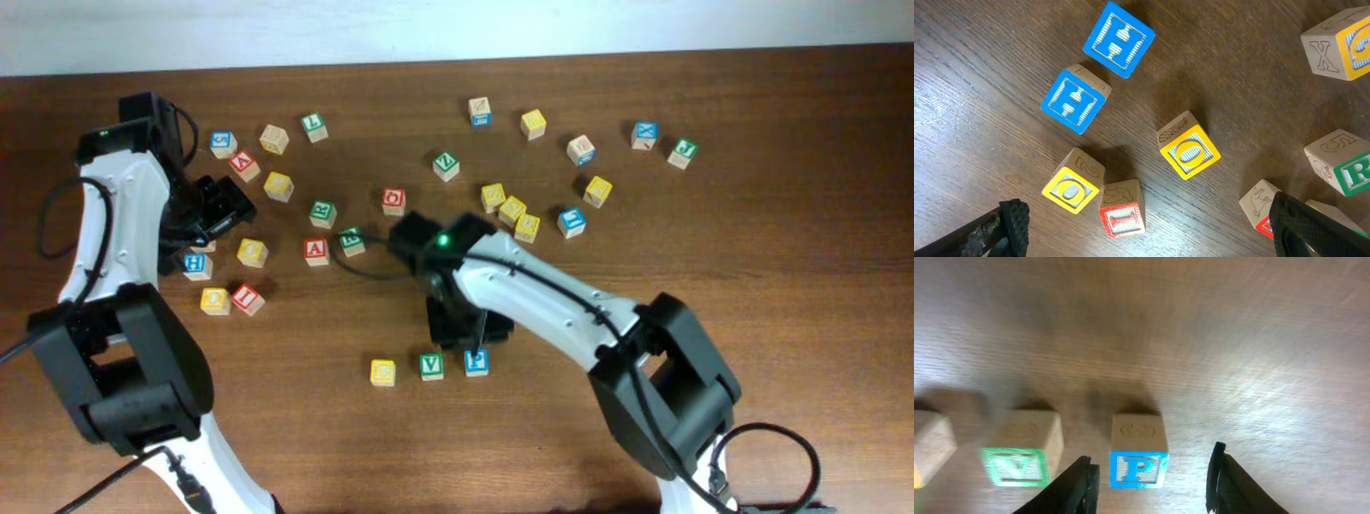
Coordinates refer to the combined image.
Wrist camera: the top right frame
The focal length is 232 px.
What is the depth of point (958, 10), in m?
0.15
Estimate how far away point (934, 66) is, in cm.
15.9
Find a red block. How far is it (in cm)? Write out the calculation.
Location: (1259, 210)
Opposite edges: (1254, 228), (1262, 179)
Apparent size = sqrt((1262 - 1254)^2 + (228 - 179)^2) = 50 px
Real size ≈ 4.1 cm
Distance from the camera = focal length * real size / apparent size = 232 * 4.1 / 50 = 19.0 cm
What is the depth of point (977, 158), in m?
0.19
